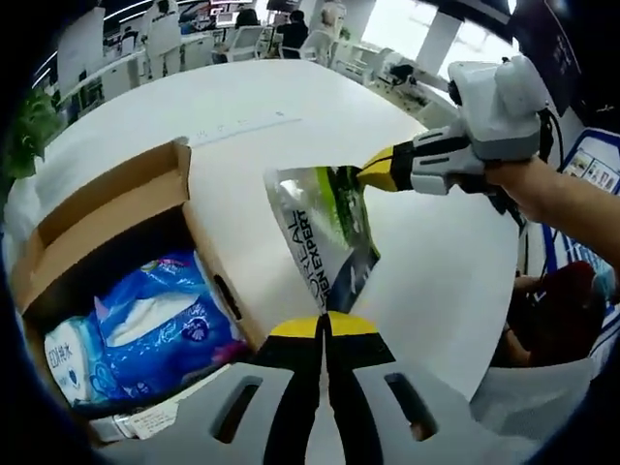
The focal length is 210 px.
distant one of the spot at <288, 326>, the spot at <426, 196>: the spot at <426, 196>
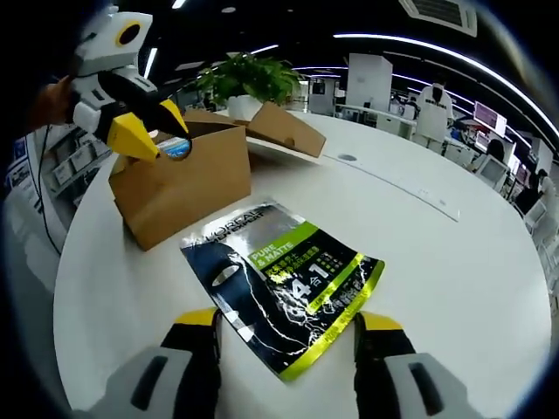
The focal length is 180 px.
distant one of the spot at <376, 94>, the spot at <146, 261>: the spot at <376, 94>
